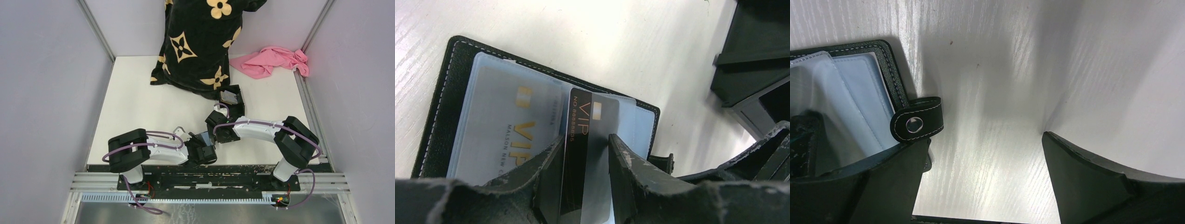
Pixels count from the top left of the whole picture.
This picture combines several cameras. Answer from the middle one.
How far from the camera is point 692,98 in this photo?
23.3cm

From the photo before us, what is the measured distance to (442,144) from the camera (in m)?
0.11

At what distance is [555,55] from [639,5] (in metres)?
0.09

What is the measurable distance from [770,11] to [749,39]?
3.3 cm

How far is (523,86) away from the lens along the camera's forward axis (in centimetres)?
13.0

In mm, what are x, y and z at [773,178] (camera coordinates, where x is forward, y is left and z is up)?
(106, -86, -31)

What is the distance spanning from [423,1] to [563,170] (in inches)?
4.40

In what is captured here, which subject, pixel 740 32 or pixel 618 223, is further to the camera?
pixel 740 32

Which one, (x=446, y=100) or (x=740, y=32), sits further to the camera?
(x=740, y=32)

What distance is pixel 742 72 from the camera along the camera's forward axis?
0.23 m

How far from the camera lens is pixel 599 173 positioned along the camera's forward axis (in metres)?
0.15

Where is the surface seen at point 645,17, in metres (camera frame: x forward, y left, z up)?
(0.189, -0.045, 0.080)

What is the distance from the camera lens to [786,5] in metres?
0.22

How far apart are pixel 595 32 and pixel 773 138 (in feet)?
0.41

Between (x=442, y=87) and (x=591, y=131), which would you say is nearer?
(x=442, y=87)

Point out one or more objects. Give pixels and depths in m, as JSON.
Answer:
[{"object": "dark credit card", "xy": [591, 116], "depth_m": 0.144}, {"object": "whitish credit card", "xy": [505, 126], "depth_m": 0.125}, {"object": "card holder", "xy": [443, 116], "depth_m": 0.112}]

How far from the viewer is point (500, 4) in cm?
12.5

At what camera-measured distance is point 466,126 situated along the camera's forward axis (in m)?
0.11
